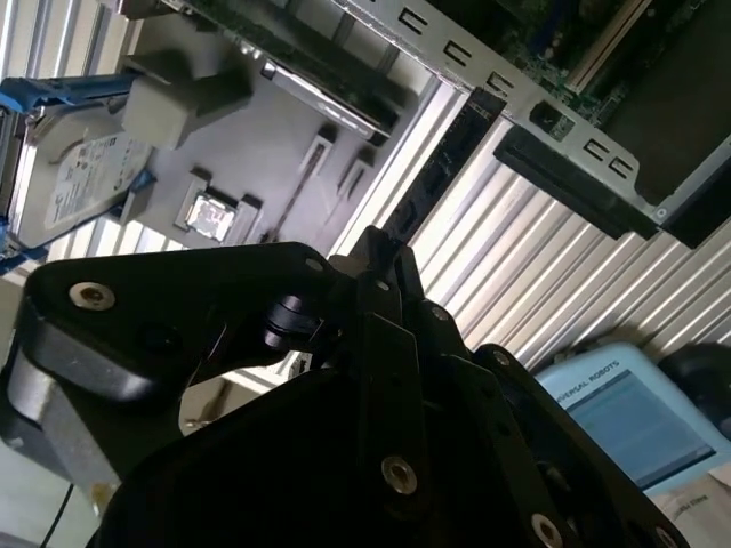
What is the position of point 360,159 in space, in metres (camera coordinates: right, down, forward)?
(-0.003, -0.088, 0.348)

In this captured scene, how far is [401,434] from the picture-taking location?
7.0cm

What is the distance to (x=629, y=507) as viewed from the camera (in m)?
0.08

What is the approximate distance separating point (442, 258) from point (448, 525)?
0.36m

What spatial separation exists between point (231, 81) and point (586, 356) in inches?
15.43

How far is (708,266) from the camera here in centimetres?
40.7

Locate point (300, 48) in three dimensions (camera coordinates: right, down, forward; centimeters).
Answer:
(-4.6, -16.4, 32.7)

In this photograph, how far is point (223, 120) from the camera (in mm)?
356

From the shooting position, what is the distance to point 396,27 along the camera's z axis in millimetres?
180

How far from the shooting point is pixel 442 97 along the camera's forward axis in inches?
13.79

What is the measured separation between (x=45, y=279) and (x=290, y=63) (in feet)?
0.80

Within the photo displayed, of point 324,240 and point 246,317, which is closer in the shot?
point 246,317

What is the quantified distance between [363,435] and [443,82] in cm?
33.2

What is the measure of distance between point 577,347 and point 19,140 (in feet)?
1.55

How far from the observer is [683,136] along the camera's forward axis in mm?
241

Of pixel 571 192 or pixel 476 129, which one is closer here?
pixel 476 129

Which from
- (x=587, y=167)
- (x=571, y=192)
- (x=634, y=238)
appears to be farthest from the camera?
(x=634, y=238)

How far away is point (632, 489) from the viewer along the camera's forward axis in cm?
8.6

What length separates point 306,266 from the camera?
4.34 inches

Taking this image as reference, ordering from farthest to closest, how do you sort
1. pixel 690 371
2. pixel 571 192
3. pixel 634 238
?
pixel 690 371, pixel 634 238, pixel 571 192

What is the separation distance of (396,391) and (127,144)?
0.32 meters

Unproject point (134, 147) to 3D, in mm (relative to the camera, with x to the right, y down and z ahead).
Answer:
(-169, -92, 329)

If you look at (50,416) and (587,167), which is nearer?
(50,416)
